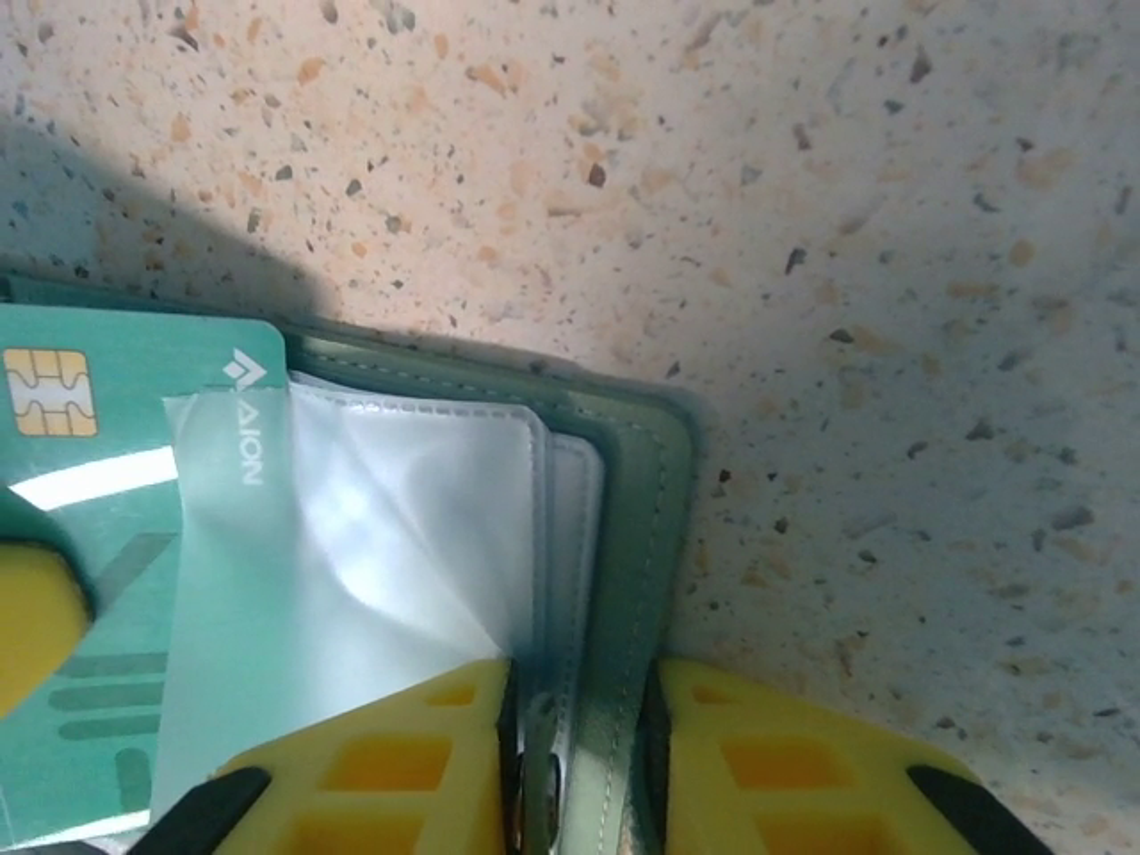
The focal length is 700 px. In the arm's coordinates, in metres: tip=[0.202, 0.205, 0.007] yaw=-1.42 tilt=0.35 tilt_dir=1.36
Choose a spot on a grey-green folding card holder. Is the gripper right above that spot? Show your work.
Grey-green folding card holder: at (643, 437)
Spot straight below the gripper: (582, 693)
Error right in the picture ≈ 0.008 m
Error up in the picture ≈ 0.036 m
Picture right, in the arm's axes = (cos(yaw), sin(yaw)) = (cos(-1.42), sin(-1.42)) = (0.150, -0.989)
Picture up, in the arm's axes = (-sin(yaw), cos(yaw)) = (0.989, 0.150)
Move = error right * picture right + error up * picture up = 0.008 * (0.150, -0.989) + 0.036 * (0.989, 0.150) = (0.037, -0.003) m
Goal = tip + move = (0.202, 0.205) + (0.037, -0.003) = (0.239, 0.202) m
Distance to move = sqrt(0.037^2 + (-0.003)^2) = 0.037 m
Lined up (within 0.02 m)? 0.037 >= 0.02, so no
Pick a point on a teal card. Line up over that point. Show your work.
Teal card: at (89, 488)
Spot straight below the gripper: (582, 693)
Error right in the picture ≈ -0.067 m
Error up in the picture ≈ 0.025 m
Picture right, in the arm's axes = (cos(yaw), sin(yaw)) = (cos(-1.42), sin(-1.42)) = (0.150, -0.989)
Picture up, in the arm's axes = (-sin(yaw), cos(yaw)) = (0.989, 0.150)
Move = error right * picture right + error up * picture up = -0.067 * (0.150, -0.989) + 0.025 * (0.989, 0.150) = (0.015, 0.070) m
Goal = tip + move = (0.202, 0.205) + (0.015, 0.070) = (0.217, 0.275) m
Distance to move = sqrt(0.015^2 + 0.070^2) = 0.072 m
Lined up to begin with (within 0.02 m)? 0.072 >= 0.02, so no
